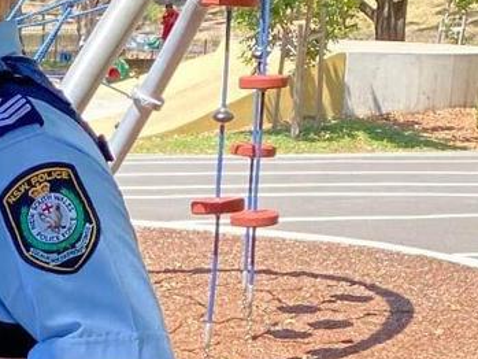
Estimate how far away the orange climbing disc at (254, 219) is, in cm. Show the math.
Endpoints: (229, 219), (279, 218)
Real size ≈ 26.9 cm
Apparent size = sqrt((279 - 229)^2 + (219 - 218)^2) = 50 px
Focal length ≈ 1370 px
Distance = focal length * real size / apparent size = 1370 * 26.9 / 50 = 737.1 cm
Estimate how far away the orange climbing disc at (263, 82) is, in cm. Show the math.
Endpoints: (238, 82), (288, 84)
Real size ≈ 26.5 cm
Apparent size = sqrt((288 - 238)^2 + (84 - 82)^2) = 50 px
Distance = focal length * real size / apparent size = 1370 * 26.5 / 50 = 726.1 cm
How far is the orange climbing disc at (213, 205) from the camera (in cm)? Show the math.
Endpoints: (190, 206), (244, 206)
Real size ≈ 28.6 cm
Apparent size = 244 - 190 = 54 px
Distance = focal length * real size / apparent size = 1370 * 28.6 / 54 = 725.6 cm
